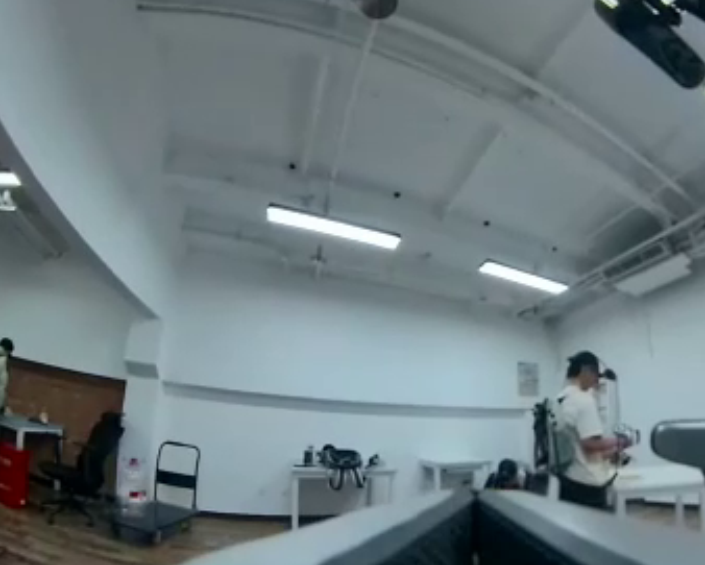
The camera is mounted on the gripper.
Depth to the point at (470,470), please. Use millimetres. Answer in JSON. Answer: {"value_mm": 3172}
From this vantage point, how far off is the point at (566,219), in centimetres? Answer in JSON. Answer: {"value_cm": 280.9}
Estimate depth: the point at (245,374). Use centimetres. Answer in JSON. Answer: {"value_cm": 335.7}
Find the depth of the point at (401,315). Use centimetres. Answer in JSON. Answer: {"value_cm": 388.5}
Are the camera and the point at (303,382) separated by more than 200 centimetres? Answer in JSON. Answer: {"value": true}
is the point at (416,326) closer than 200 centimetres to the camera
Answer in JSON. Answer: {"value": false}
